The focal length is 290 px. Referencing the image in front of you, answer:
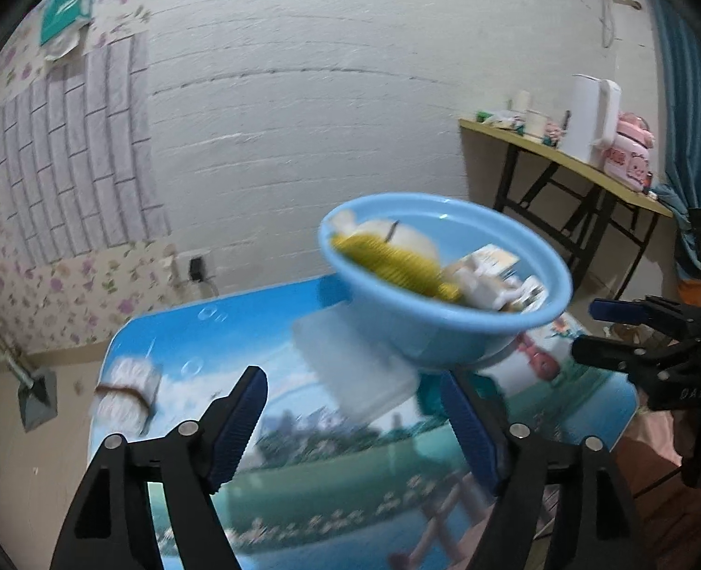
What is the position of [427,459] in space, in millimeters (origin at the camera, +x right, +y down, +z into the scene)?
(58, 130, 178)

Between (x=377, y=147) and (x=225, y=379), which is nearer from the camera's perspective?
(x=225, y=379)

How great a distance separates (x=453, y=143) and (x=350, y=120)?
357 mm

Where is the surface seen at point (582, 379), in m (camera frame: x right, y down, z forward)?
(0.260, 0.103, 0.228)

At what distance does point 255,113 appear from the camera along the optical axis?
586 mm

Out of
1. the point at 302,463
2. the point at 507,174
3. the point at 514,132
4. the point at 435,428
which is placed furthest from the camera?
the point at 507,174

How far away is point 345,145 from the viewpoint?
2.344ft

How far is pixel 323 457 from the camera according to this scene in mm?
180

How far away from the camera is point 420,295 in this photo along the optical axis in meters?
0.200

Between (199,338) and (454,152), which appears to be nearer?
(199,338)

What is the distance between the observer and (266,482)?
0.160 metres

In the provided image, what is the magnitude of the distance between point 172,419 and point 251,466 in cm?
8.5

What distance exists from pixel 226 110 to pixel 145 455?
0.732 m

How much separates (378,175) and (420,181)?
15.2 centimetres

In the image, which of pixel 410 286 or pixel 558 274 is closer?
pixel 410 286

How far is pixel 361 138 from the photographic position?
714 mm

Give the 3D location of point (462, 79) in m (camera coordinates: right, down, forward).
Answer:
(0.345, -0.640, 0.667)

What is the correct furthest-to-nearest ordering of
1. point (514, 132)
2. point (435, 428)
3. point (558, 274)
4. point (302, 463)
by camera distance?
point (514, 132) > point (558, 274) > point (435, 428) > point (302, 463)

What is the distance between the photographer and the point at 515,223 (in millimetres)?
312

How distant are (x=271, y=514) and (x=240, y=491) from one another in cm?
2.9

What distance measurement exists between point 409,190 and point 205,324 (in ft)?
2.480

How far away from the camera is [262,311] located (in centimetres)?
31.0

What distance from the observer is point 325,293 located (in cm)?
34.0
